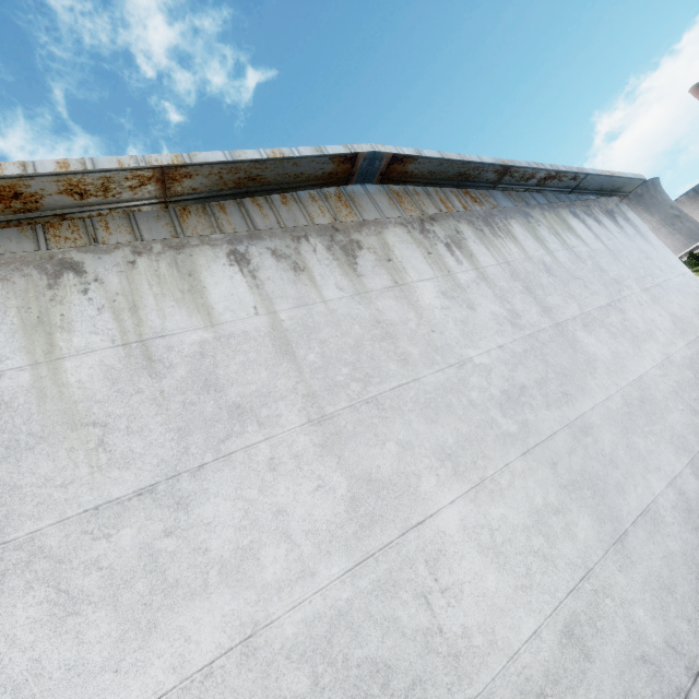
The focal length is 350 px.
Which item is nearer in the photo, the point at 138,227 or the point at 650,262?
the point at 138,227

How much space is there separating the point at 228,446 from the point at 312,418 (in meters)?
0.87

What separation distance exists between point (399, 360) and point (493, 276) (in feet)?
9.04

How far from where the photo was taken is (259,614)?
2.75 metres

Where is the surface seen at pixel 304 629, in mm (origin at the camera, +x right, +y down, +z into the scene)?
(-362, 2239, 2793)

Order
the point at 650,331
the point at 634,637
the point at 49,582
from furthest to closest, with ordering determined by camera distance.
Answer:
1. the point at 650,331
2. the point at 634,637
3. the point at 49,582

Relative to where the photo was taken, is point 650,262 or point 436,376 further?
point 650,262

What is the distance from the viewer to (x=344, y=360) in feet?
13.6

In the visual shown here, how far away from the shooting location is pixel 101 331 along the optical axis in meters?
3.40

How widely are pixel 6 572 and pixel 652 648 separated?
19.4 ft

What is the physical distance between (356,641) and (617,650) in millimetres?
2812

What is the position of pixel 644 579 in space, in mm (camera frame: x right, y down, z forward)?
(3414, 2657, 4039)

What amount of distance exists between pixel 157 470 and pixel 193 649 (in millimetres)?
1333

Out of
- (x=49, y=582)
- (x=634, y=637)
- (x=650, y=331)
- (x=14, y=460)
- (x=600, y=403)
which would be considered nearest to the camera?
(x=49, y=582)

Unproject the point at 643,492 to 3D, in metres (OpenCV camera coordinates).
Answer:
(3.95, 1.91, 4.70)

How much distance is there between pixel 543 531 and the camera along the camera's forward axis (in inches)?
154

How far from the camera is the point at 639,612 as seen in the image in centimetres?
382

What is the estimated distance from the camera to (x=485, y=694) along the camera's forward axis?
9.78 feet

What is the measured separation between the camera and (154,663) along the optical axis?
243 centimetres

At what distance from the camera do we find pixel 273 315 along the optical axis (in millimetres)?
4145

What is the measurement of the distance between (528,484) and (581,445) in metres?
1.22

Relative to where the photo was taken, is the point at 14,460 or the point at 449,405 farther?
the point at 449,405

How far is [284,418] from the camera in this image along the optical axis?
3576 mm
